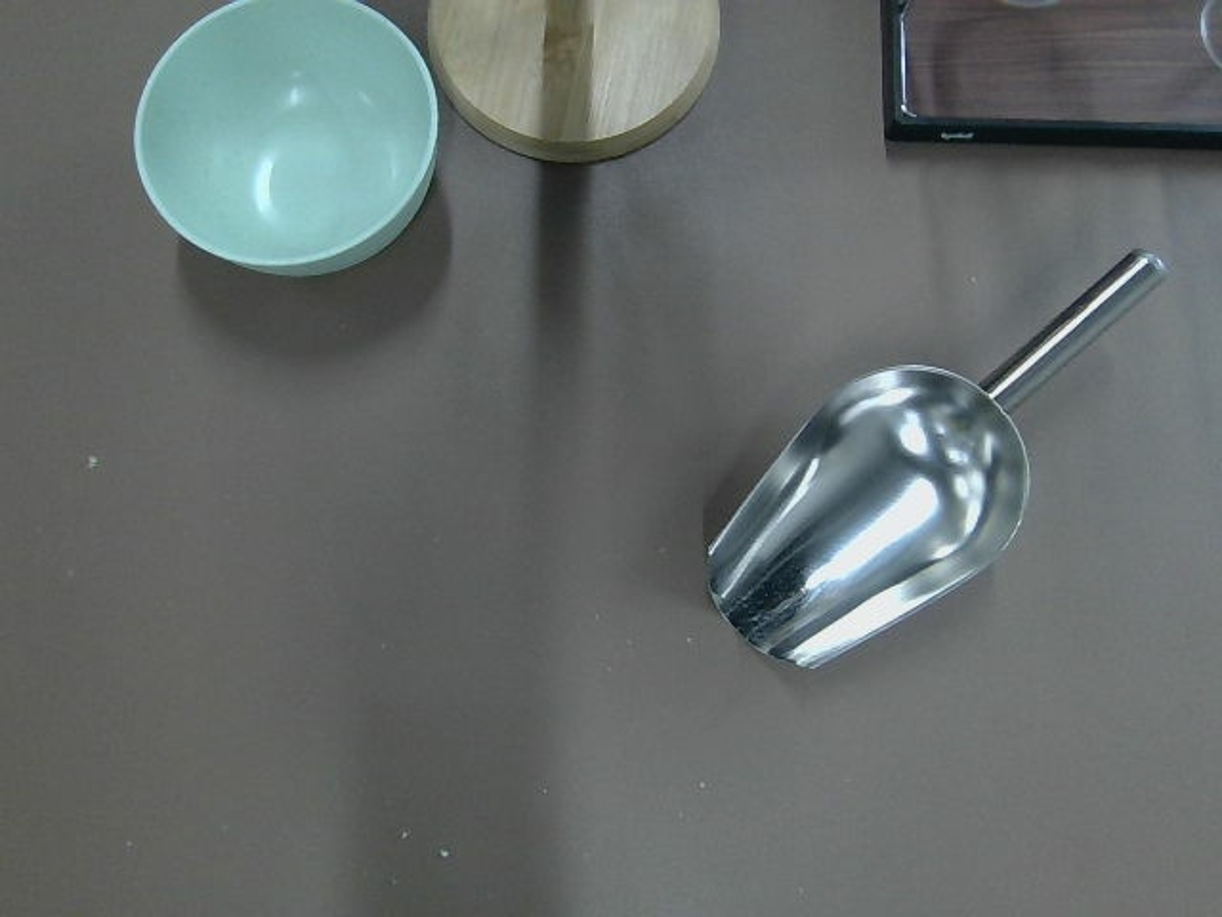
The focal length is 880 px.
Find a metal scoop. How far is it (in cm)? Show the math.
Pixel: (892, 497)
Endpoints: (897, 367), (1007, 543)
Apparent size = √((1007 − 897)² + (543 − 367)²) = 208 px
Real size ≈ 8.9 cm
Distance from the camera = focal length × real size / apparent size = 880 × 8.9 / 208 = 37.7 cm
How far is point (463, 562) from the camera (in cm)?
41.5
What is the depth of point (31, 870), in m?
0.39
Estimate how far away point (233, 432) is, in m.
0.43
